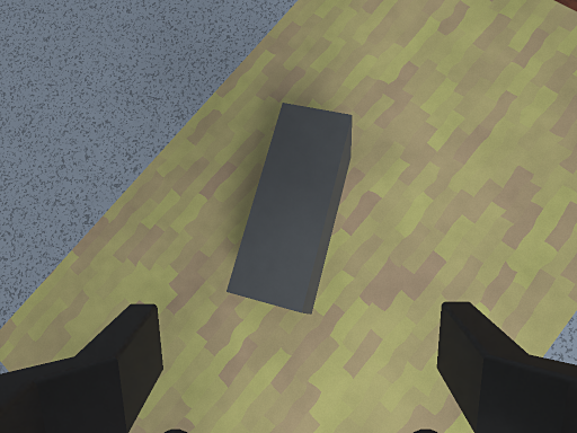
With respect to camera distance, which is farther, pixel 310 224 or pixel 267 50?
pixel 267 50

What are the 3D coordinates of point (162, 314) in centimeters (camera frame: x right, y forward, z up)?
(-10.8, 34.8, -8.4)

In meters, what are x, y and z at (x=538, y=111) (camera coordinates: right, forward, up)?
(0.214, 0.346, 0.090)

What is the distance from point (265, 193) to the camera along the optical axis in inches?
10.97

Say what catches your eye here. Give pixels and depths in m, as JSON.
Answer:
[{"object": "block", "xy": [294, 209], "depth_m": 0.273}]

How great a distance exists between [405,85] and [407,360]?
23.8cm

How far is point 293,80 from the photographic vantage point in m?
0.386

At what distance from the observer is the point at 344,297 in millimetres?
330

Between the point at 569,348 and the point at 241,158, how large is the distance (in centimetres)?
30.2

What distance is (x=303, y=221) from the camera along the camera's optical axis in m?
0.270

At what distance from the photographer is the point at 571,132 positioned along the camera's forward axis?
1.109 feet

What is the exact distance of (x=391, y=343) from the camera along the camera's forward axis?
31.7cm

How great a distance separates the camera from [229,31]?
16.16 inches

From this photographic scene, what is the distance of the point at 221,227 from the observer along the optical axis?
360 millimetres

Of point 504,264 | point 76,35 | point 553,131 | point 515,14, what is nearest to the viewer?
point 504,264

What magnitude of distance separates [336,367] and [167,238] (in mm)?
182

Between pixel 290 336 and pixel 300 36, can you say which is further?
pixel 300 36

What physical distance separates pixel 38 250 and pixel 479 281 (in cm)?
38.9
